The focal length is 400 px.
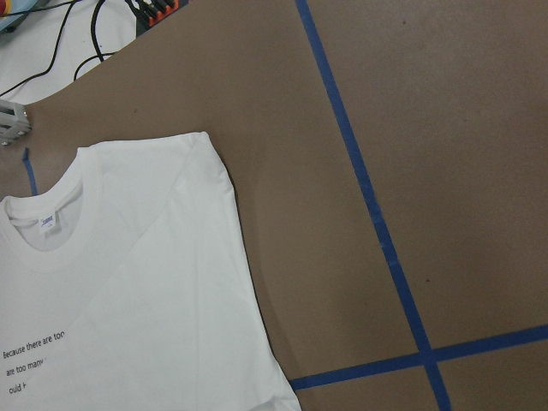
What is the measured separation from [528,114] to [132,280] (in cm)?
40.5

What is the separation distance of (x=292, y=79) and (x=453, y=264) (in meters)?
0.216

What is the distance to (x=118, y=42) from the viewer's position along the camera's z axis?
1.964ft

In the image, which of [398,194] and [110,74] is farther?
[110,74]

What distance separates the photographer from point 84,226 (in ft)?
1.552

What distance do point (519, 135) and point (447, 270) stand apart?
11.5cm

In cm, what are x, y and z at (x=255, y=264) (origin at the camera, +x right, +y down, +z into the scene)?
(-1.9, 5.8, 38.1)

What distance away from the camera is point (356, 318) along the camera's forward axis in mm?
339

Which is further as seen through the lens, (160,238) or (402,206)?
(160,238)

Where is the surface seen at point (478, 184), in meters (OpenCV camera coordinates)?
(0.157, -0.015, 0.307)

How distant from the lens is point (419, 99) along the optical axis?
327 millimetres

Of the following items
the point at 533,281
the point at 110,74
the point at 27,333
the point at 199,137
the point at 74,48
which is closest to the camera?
the point at 533,281

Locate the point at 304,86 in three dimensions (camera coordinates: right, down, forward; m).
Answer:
(0.027, -0.110, 0.369)

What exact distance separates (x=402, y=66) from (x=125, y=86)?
30.8 cm

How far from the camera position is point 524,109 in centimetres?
29.6

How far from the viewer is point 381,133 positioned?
0.338m

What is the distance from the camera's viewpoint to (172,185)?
424 millimetres

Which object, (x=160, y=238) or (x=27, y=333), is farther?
(x=27, y=333)

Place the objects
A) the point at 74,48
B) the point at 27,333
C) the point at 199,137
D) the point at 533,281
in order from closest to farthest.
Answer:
the point at 533,281
the point at 199,137
the point at 27,333
the point at 74,48

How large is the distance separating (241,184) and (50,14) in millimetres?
548

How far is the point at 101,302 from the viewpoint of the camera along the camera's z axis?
1.490ft

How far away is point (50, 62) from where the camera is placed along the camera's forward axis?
67.2 centimetres

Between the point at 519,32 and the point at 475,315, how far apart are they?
219mm
